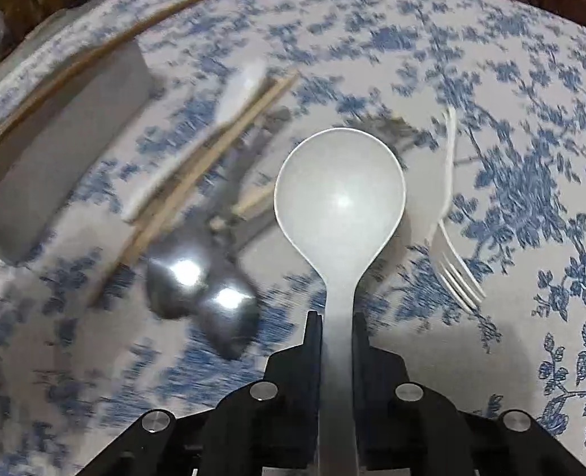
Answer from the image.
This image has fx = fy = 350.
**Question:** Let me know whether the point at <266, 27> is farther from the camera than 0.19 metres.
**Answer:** yep

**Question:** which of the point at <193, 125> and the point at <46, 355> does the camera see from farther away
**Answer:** The point at <193, 125>.

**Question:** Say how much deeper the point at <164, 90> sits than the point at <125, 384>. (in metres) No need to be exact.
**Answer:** The point at <164, 90> is 0.14 metres farther back.

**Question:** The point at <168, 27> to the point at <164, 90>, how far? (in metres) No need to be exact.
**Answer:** It's about 0.19 metres.

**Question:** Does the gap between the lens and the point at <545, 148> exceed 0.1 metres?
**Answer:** yep

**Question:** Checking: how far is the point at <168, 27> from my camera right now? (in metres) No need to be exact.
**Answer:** About 0.39 metres from the camera.

